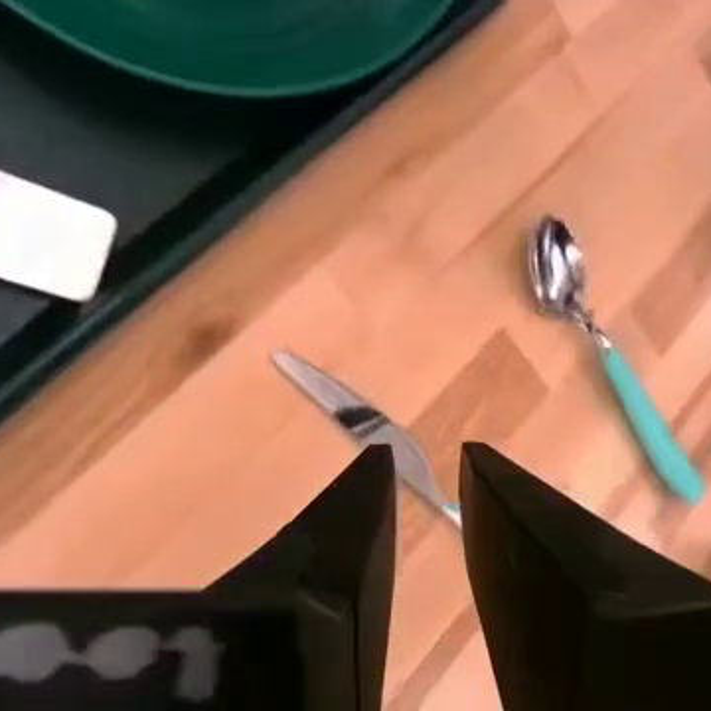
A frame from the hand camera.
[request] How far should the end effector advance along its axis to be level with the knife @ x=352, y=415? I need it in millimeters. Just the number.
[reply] 174
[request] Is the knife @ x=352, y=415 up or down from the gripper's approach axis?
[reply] down
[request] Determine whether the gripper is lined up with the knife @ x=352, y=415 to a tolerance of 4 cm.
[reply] No.
